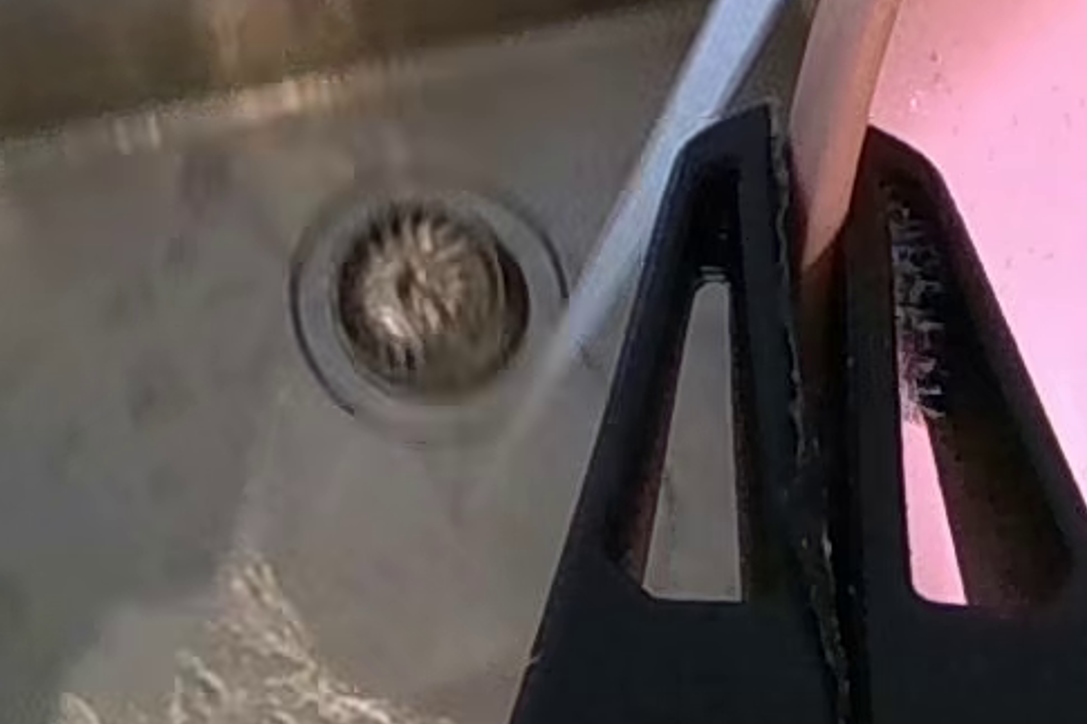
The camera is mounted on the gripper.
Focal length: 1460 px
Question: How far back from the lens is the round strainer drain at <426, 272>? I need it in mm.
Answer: The camera is 636mm from the round strainer drain at <426, 272>.

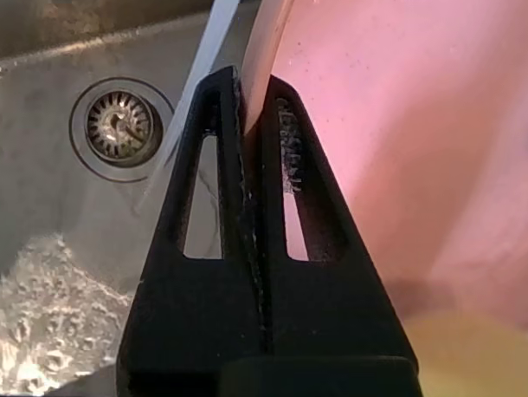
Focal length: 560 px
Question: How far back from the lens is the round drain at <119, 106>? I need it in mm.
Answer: The camera is 631mm from the round drain at <119, 106>.

